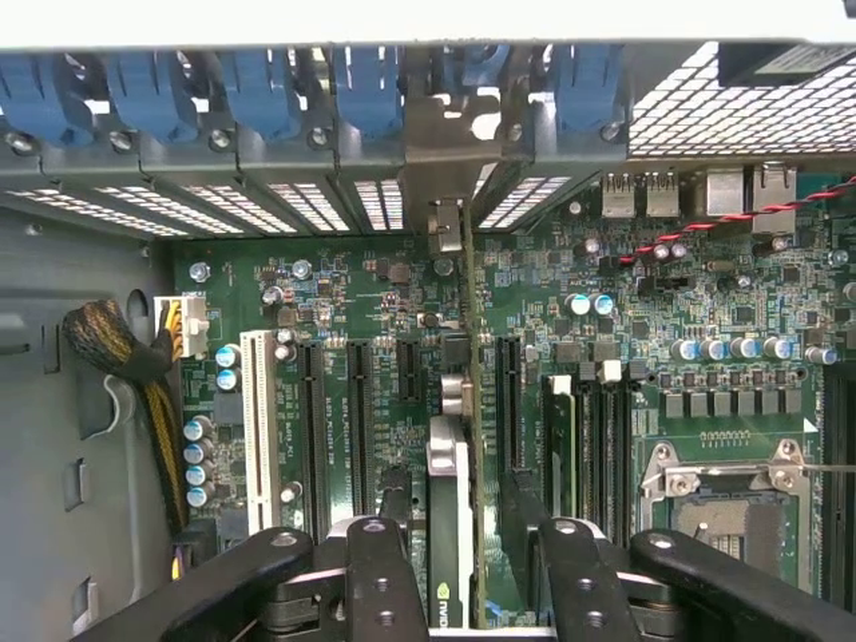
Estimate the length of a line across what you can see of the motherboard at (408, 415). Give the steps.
Actual span ≈ 27.2 cm
Endpoints: (185, 432), (823, 386)
Span in pixels = √((823 - 185)² + (432 - 386)²) = 640 px
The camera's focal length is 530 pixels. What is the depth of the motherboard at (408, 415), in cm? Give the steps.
Depth = focal length · actual span / span in pixels = 530 · 27.2 / 640 = 22.5 cm
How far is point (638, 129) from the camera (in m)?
0.15
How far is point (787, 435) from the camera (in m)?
0.23
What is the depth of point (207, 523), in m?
0.22
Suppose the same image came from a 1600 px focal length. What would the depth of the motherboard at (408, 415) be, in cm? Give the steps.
Depth = focal length · actual span / span in pixels = 1600 · 27.2 / 640 = 68.0 cm
